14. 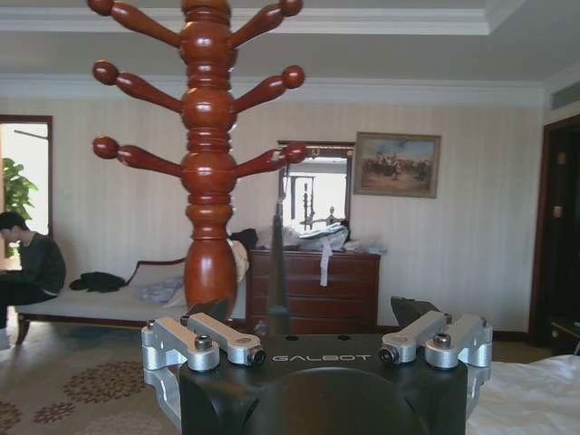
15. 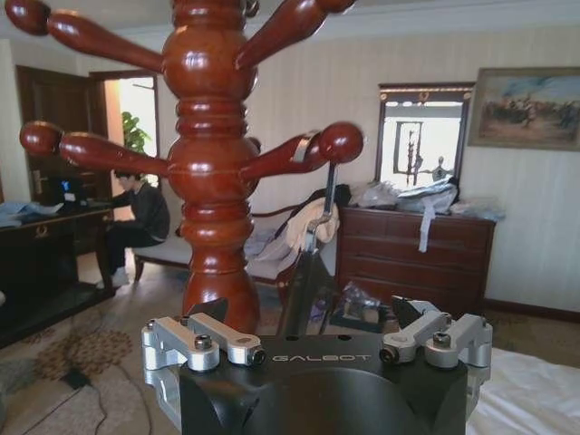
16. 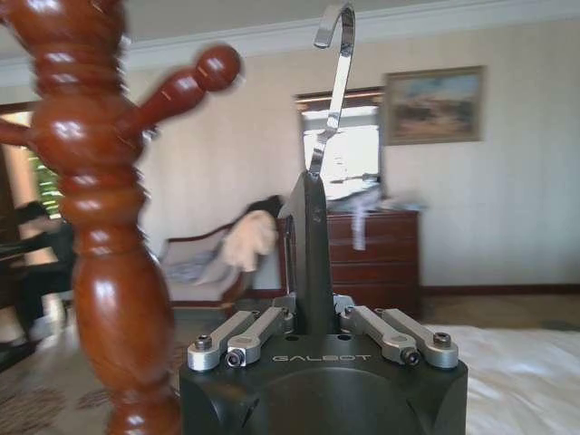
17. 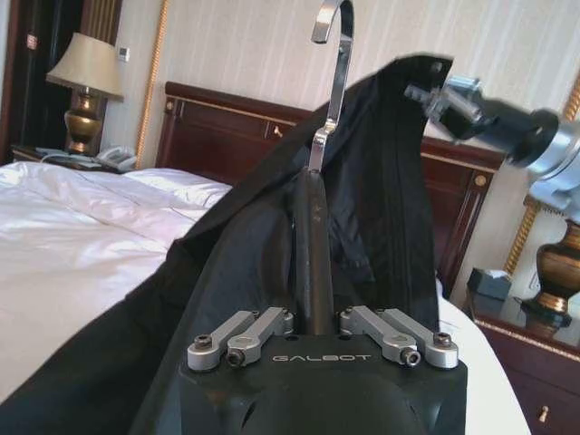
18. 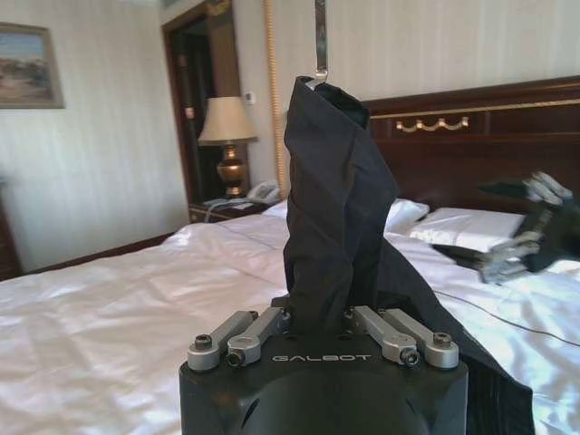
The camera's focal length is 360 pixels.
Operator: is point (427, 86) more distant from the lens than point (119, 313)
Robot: yep
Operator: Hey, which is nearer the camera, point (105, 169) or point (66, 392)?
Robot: point (66, 392)
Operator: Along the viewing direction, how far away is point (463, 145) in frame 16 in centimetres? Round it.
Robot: 310 centimeters
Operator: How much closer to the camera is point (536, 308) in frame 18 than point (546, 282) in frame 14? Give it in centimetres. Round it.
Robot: 259 centimeters
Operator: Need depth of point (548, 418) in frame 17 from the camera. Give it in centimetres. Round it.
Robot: 119 centimeters
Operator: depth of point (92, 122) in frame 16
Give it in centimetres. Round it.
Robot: 27 centimeters
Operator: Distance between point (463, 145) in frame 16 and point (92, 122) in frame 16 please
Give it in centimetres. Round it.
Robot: 334 centimeters
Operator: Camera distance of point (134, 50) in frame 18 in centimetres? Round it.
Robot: 333 centimeters
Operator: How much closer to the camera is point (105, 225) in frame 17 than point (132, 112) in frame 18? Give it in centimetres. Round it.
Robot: 230 centimeters
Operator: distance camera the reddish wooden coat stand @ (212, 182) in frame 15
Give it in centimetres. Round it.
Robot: 31 centimeters
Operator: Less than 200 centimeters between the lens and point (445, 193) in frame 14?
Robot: nope
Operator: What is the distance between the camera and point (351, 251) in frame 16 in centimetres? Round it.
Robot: 291 centimeters
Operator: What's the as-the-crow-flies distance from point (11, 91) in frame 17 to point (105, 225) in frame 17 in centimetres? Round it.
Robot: 281 centimeters
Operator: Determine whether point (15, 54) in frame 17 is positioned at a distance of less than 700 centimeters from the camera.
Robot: yep
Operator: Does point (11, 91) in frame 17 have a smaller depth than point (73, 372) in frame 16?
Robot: nope
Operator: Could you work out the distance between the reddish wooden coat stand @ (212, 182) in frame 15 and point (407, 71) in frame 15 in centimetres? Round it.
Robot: 319 centimeters
